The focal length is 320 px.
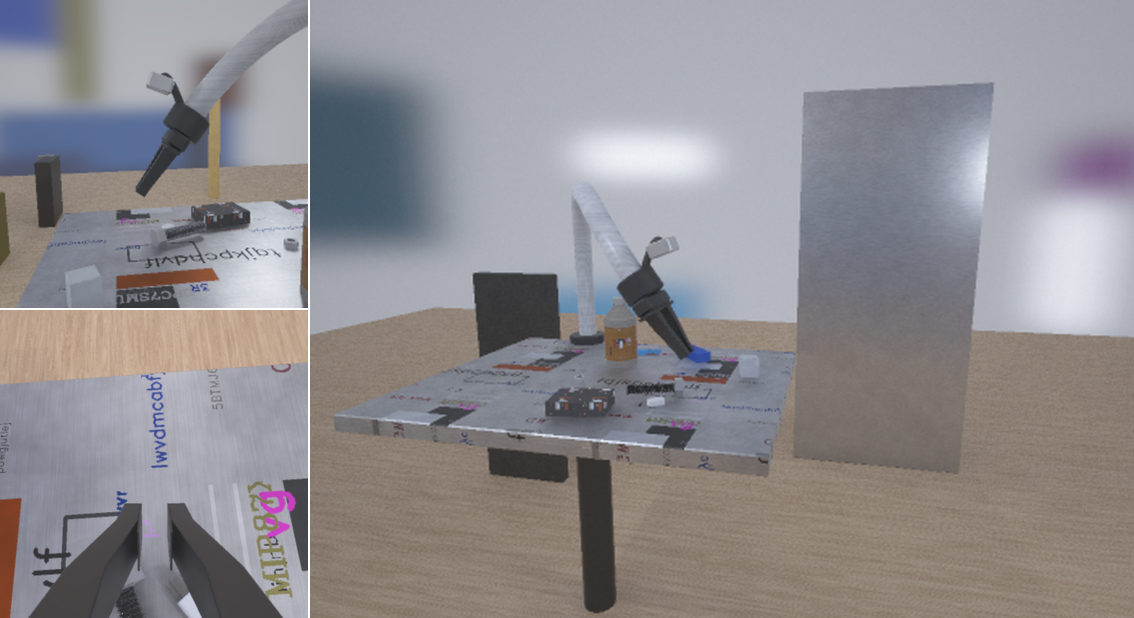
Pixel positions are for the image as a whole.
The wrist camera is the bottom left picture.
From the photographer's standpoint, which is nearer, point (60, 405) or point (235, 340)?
point (60, 405)

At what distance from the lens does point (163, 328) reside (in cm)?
129.9

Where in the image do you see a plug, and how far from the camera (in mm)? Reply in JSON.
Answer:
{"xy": [183, 596], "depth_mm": 220}

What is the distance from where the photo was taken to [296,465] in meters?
0.263

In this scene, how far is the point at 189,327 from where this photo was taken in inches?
51.04

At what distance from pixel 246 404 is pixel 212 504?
0.099 m

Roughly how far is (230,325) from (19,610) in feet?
4.321

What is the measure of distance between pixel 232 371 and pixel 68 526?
0.664 ft

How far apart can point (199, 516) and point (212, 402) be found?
10.6cm

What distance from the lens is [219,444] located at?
0.273 meters

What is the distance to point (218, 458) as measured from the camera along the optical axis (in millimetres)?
269

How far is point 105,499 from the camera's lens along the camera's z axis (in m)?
0.260

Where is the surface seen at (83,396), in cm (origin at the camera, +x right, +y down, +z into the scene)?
(-6.6, -6.3, 29.7)

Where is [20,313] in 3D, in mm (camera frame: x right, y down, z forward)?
(-567, -639, 1362)

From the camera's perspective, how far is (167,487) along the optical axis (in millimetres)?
262

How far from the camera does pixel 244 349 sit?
1244mm
